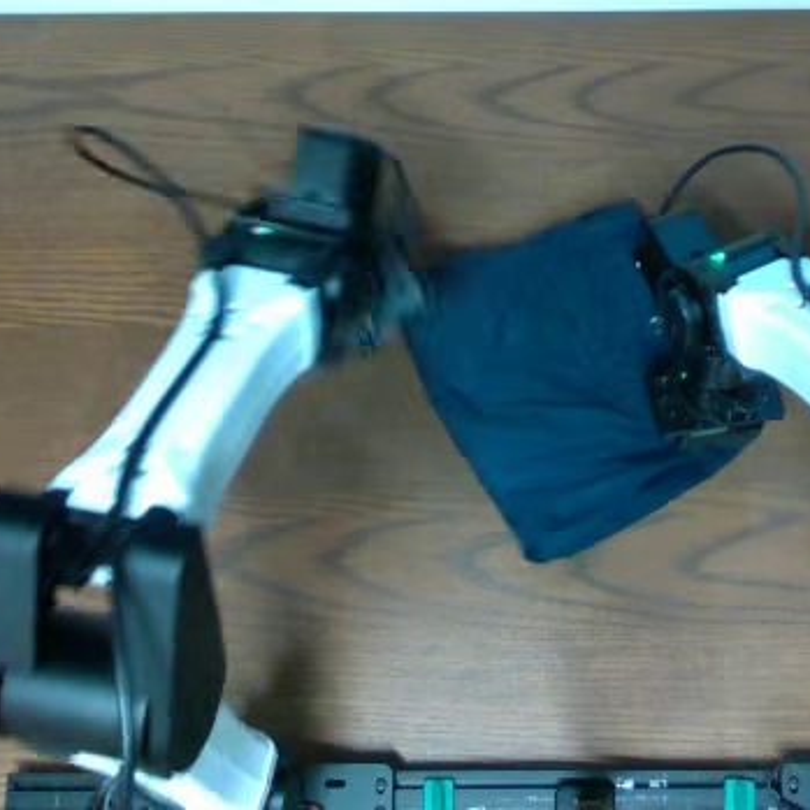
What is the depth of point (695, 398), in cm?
81.4
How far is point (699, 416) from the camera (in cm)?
83.5
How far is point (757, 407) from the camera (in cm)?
84.3
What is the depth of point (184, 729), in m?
0.470
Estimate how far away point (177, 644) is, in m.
0.443
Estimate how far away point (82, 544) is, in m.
0.477
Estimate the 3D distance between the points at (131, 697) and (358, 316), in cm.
33.4
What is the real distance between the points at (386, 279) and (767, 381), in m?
0.314
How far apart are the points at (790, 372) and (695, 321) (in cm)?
8.7
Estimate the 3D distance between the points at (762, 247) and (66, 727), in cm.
48.9
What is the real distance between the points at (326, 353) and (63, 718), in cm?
37.3
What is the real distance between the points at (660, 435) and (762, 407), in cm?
8.5
